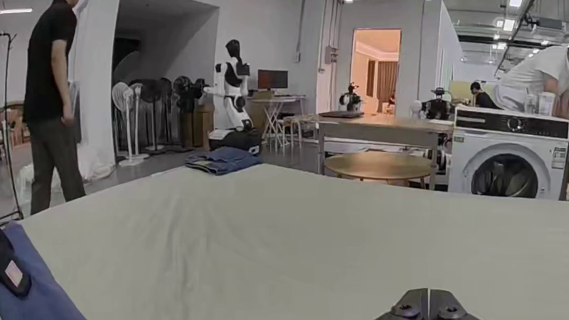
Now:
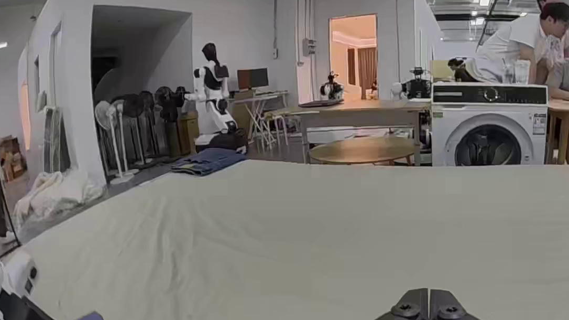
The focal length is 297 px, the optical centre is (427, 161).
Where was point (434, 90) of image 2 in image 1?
[456, 114]
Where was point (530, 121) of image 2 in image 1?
[550, 154]
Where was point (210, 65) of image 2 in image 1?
[232, 62]
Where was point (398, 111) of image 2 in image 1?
[418, 131]
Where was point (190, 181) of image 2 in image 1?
[205, 180]
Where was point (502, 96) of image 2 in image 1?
[525, 127]
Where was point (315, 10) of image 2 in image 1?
[341, 18]
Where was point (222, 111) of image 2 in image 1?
[240, 108]
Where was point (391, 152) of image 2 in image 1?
[405, 170]
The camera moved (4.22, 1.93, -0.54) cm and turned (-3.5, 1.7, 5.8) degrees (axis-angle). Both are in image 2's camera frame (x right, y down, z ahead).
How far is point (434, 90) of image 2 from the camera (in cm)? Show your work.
In image 1: (456, 114)
Lens distortion: small
With the camera's turn undone = (456, 114) rotated by (3.5, -1.7, -5.8) degrees = (442, 93)
Disparity in x = 442 - 434 = 8 px, too small to triangulate
Depth ≈ 143.3 cm
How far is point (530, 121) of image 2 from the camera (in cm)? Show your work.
In image 1: (550, 154)
Lens distortion: too large to triangulate
Depth ≈ 140.9 cm
